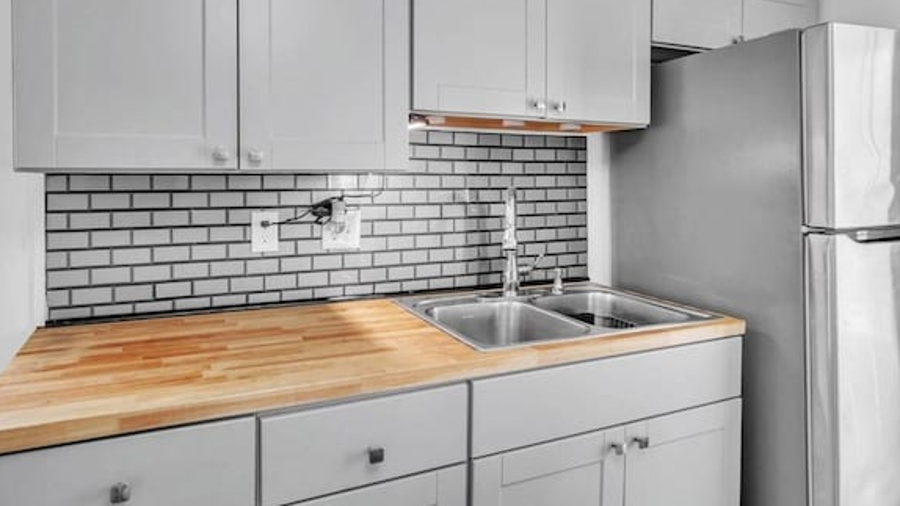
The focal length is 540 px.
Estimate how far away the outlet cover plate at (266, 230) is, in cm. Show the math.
Endpoints: (264, 211), (264, 253)
True size ≈ 14.1 cm
Size in the image = 253 − 211 = 42 px
Distance from the camera = focal length × true size ÷ size in the image = 540 × 14.1 ÷ 42 = 181.3 cm
